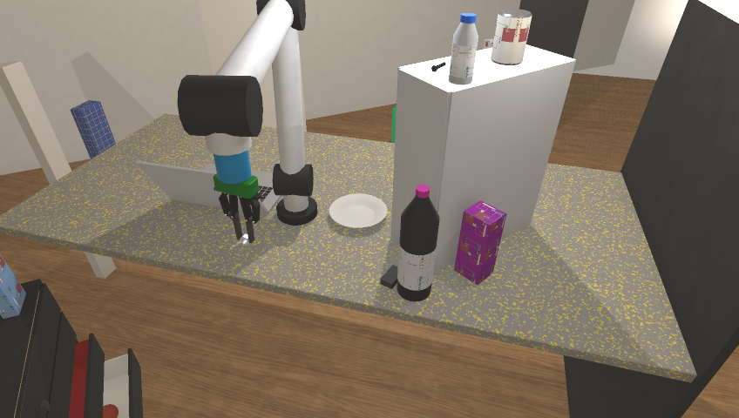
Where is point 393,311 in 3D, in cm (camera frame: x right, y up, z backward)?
(5.9, -25.1, -107.2)

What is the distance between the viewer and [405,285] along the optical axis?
3.520 feet

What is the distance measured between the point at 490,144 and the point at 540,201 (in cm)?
52.4

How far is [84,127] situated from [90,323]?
94.9cm

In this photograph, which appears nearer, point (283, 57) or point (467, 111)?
point (467, 111)

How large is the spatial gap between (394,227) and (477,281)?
275 mm

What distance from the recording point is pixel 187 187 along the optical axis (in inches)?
52.55

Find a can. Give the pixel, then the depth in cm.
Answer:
[511,37], 98.3 cm

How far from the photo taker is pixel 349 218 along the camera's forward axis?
1369mm

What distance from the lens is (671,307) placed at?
1.082 m

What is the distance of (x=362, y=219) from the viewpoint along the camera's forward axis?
136.6 centimetres

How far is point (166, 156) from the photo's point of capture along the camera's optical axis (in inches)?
66.70

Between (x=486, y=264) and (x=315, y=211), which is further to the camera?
(x=315, y=211)

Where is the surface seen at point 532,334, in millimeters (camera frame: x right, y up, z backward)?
(379, -292, -1014)

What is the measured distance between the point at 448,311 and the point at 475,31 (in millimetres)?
636

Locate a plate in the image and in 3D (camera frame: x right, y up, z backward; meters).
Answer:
(358, 211), at (-0.035, -0.007, -1.400)

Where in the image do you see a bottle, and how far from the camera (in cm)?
(464, 50), 87.7 cm

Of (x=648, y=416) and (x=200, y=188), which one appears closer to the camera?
(x=648, y=416)

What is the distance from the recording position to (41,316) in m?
1.303

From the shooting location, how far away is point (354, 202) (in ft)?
4.693
